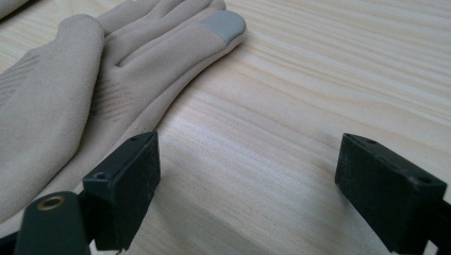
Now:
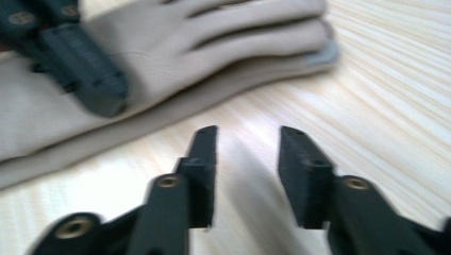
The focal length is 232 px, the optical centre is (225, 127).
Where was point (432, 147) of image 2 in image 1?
[242, 72]
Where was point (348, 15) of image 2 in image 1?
out of view
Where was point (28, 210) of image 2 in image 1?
out of view
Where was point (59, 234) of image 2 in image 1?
on the gripper
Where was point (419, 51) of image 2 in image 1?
out of view
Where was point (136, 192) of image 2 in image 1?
out of view
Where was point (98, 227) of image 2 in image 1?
on the gripper
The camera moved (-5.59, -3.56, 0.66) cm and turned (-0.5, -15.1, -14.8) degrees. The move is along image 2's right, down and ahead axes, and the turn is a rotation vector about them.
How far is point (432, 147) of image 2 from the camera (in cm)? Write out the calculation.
Same point in image 1: (242, 72)
Lens distortion: small
Corrected for the turn = (242, 72) rotated by (0.5, 15.1, 14.8) degrees = (321, 81)
Parallax in x = 321 − 432 = -111 px
Pixels from centre = 321 − 225 = 96 px
Depth = (focal length × move right − pixels from centre × move ahead) ÷ parallax = (232 × (-5.59) − 96 × 0.66) ÷ (-111) = (-1296.88 − 63.36) ÷ (-111) = -1360.24 ÷ (-111) = 12.3 cm
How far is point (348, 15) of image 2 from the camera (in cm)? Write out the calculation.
Same point in image 1: out of view, so can't triangulate
Estimated depth ≈ 17.5 cm
